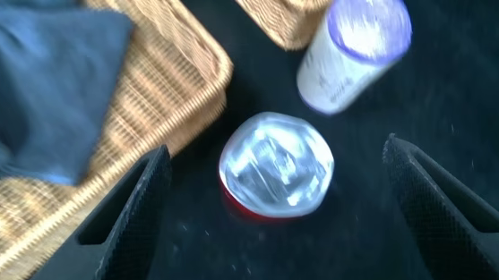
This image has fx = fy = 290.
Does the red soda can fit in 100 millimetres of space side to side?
yep
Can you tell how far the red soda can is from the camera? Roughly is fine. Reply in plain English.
The range from the camera to the red soda can is 143 millimetres.
